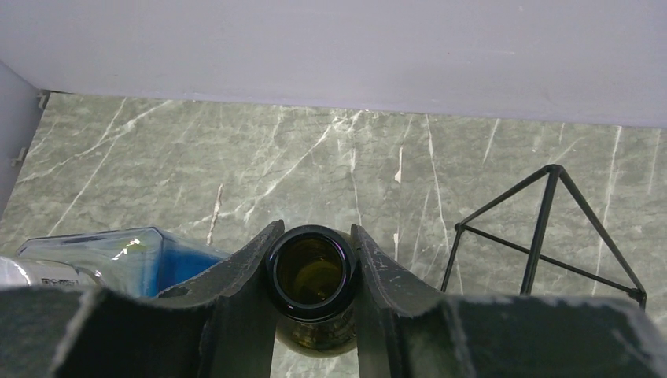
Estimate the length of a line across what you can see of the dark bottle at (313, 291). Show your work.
Actual size ~ 2.7 cm
Endpoints: (272, 297), (354, 286)
Size in pixels = sqrt((354 - 272)**2 + (297 - 286)**2) = 83 px
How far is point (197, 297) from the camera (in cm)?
7.1
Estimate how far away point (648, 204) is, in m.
0.393
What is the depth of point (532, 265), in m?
0.181
